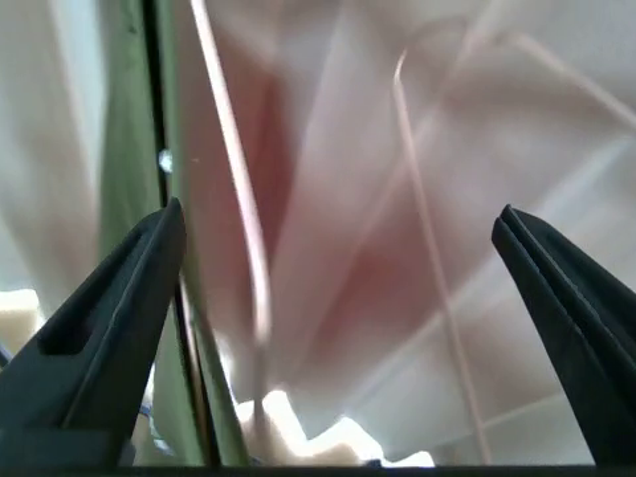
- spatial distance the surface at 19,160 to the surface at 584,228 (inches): 27
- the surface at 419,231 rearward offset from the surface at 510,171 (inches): 3
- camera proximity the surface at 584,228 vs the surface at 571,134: surface at 571,134
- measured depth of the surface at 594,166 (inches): 14
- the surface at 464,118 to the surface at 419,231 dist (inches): 6
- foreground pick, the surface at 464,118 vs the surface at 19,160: surface at 464,118
